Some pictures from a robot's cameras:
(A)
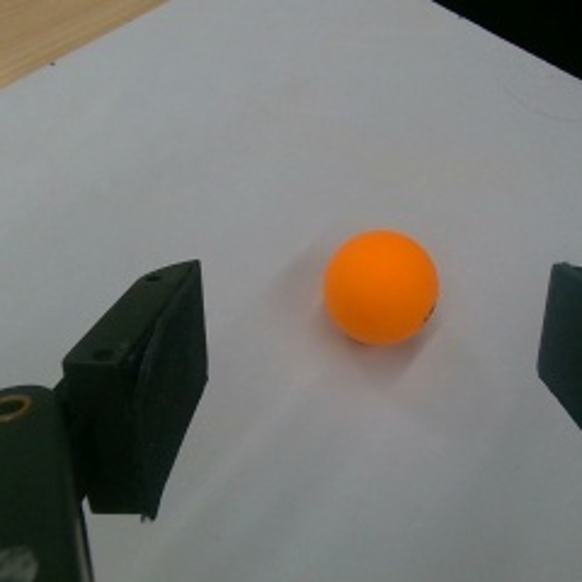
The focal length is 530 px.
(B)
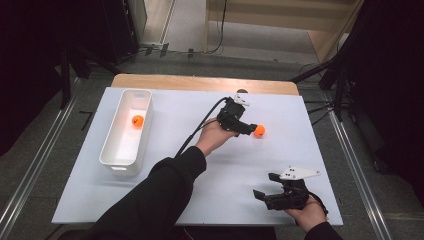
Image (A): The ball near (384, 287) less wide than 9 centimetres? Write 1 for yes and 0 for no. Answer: 1
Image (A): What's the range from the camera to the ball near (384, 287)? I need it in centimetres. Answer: 17.3
